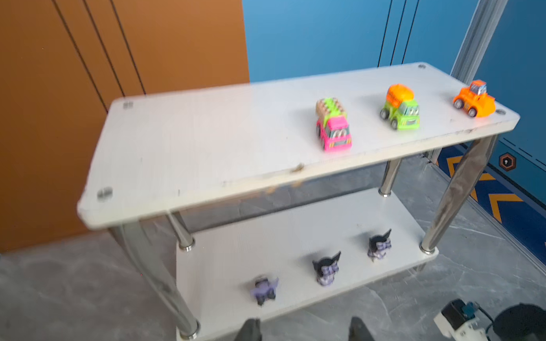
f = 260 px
depth to the spot at (151, 121) ... 33.5 cm.
the spot at (85, 266) to the spot at (151, 121) straight line ... 44.0 cm.
front-most of the spot at (142, 304), the spot at (22, 220) ... The spot at (142, 304).
